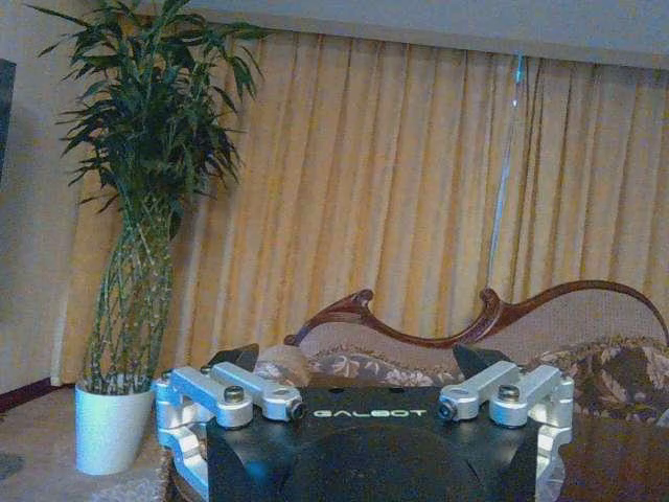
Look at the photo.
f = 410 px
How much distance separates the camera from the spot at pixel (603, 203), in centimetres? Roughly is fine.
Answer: 238 cm
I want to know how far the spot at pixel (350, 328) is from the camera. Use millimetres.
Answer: 1849 mm
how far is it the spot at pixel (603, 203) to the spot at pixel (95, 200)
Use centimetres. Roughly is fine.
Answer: 303 cm
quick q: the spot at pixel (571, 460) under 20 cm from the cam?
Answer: nope
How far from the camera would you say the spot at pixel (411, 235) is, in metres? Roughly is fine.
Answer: 2.41 m
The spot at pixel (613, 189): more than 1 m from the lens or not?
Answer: yep
